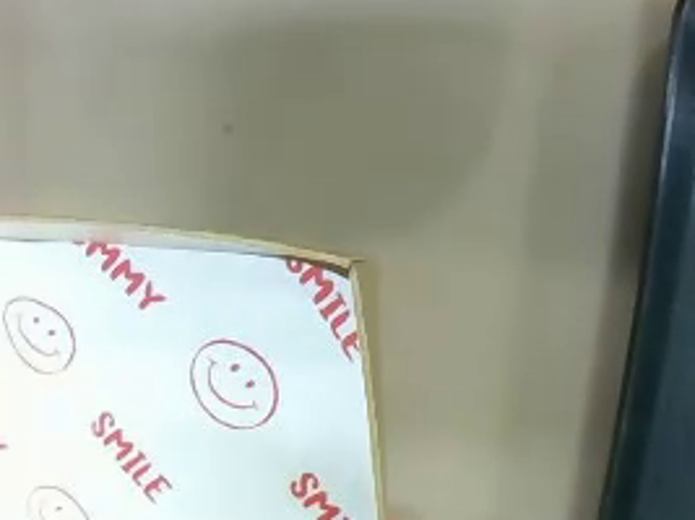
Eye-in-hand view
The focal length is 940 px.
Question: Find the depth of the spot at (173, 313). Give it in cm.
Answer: About 14.7 centimeters.

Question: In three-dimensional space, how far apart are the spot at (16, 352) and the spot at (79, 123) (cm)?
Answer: Best guess: 20.6 centimeters.

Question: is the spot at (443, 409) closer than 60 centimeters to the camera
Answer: yes

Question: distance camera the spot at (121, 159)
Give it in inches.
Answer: Roughly 13.5 inches from the viewpoint.

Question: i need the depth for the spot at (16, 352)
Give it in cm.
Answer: 15.0 centimeters, roughly.

